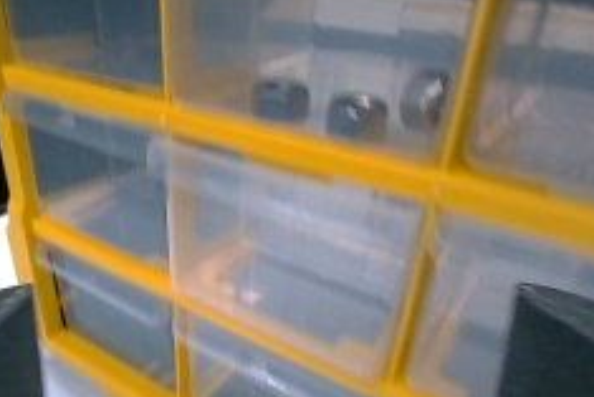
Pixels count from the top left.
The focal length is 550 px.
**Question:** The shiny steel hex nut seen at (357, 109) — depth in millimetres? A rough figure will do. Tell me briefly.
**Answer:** 190 mm from the camera.

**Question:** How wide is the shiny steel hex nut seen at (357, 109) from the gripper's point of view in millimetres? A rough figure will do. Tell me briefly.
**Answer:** Around 20 mm, I'd say.

